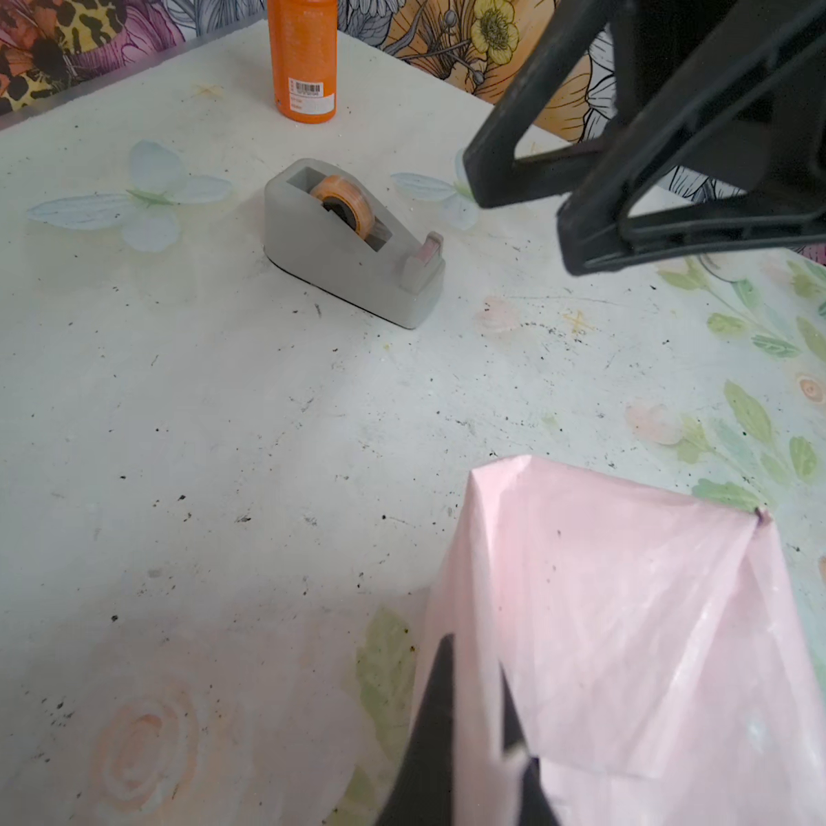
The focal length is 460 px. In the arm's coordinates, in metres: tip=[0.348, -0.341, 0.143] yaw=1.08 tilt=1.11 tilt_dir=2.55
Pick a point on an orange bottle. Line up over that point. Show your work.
Orange bottle: at (294, 36)
Where the gripper would land: (402, 718)
Gap right in the image ~ -0.124 m
Gap up in the image ~ 0.416 m
Image right, in the arm's axes = (cos(yaw), sin(yaw)) = (cos(1.08), sin(1.08)) = (0.471, 0.882)
Image up, in the arm's axes = (-sin(yaw), cos(yaw)) = (-0.882, 0.471)
Move = gap right * image right + gap up * image up = -0.124 * (0.471, 0.882) + 0.416 * (-0.882, 0.471) = (-0.425, 0.087) m
Target = tip + move = (0.348, -0.341) + (-0.425, 0.087) = (-0.077, -0.254) m
Distance to move = sqrt((-0.425)**2 + 0.087**2) = 0.434 m
Already lined up (within 0.02 m)? 0.434 >= 0.02, so no
